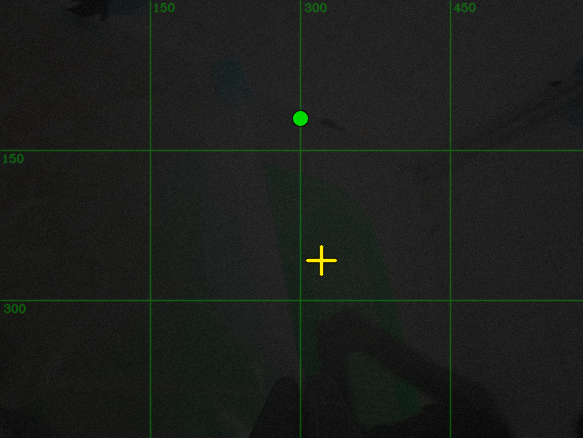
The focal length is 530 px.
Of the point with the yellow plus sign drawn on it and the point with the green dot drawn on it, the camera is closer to the point with the yellow plus sign drawn on it.
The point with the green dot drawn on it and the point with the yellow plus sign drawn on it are 25.9 cm apart.
